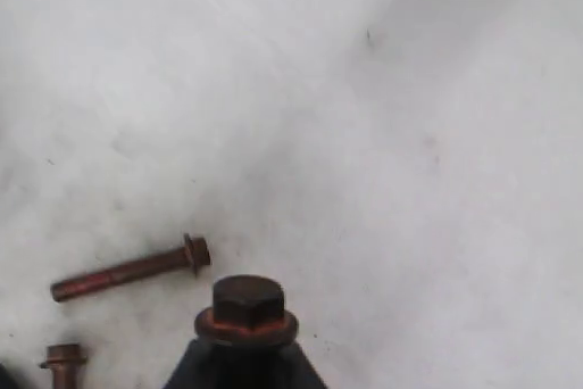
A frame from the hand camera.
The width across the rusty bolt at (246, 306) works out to 17 millimeters.
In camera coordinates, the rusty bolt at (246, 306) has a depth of 101 millimeters.
